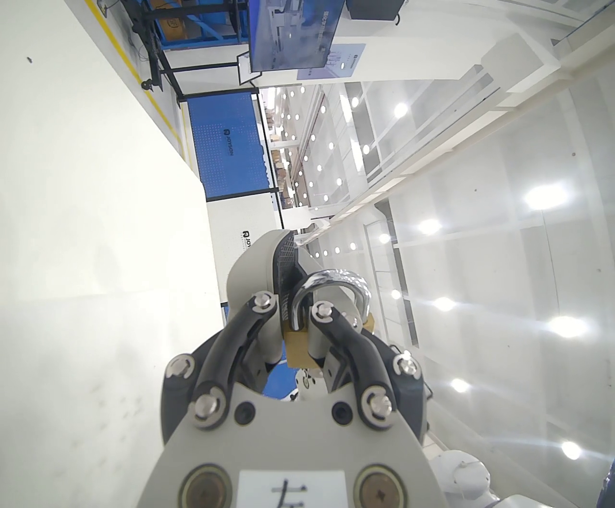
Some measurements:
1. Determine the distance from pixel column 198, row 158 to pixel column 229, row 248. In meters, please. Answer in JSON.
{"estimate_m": 1.368}
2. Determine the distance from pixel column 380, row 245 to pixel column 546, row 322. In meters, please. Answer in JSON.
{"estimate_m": 4.718}
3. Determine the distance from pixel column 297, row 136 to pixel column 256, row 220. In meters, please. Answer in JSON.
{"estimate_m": 6.923}
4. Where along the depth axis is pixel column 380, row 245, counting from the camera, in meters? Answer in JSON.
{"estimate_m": 8.127}
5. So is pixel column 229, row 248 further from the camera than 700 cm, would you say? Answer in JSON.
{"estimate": false}
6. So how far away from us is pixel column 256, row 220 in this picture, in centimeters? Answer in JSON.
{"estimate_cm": 333.9}
